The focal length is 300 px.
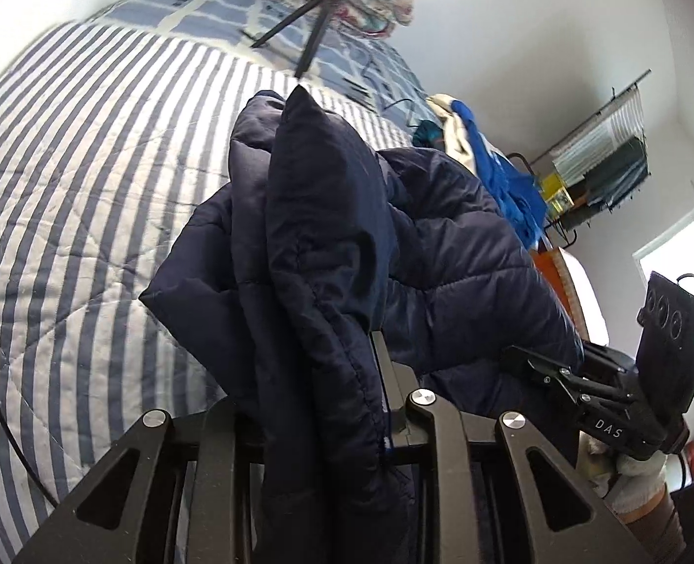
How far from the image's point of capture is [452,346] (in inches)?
6.28

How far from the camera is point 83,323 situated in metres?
0.11

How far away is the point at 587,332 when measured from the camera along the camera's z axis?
1340 millimetres

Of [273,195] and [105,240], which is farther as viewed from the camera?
[105,240]

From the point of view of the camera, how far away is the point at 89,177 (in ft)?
0.50

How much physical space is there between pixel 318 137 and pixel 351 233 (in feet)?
0.10

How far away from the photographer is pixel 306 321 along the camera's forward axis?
0.244 ft

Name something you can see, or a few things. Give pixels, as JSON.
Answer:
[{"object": "blue-and-white striped quilt", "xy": [61, 189]}]

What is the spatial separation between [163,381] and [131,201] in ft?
0.43

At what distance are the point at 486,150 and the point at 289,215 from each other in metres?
0.45

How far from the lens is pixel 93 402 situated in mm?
103

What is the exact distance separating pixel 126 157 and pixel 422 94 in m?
1.05

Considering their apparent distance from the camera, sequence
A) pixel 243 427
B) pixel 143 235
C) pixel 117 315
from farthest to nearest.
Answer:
pixel 143 235 → pixel 117 315 → pixel 243 427

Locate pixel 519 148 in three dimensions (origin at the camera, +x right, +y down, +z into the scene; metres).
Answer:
(1.322, -0.976, 1.853)

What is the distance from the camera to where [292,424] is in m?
0.07

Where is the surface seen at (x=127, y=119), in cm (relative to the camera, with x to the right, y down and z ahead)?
(-20.7, -15.1, 19.8)

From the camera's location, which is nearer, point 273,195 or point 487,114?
point 273,195

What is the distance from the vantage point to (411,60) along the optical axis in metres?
1.25
